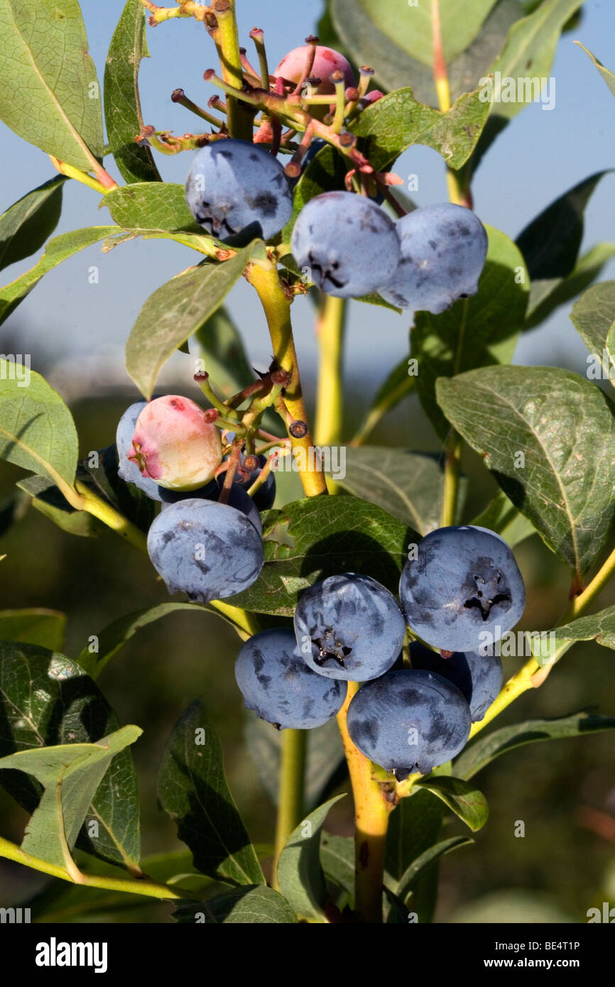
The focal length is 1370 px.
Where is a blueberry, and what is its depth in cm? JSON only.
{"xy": [462, 589], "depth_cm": 17.2}
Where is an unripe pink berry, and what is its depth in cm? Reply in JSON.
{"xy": [176, 443], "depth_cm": 17.4}
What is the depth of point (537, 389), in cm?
20.6
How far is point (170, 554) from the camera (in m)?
0.172
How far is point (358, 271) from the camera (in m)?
0.162
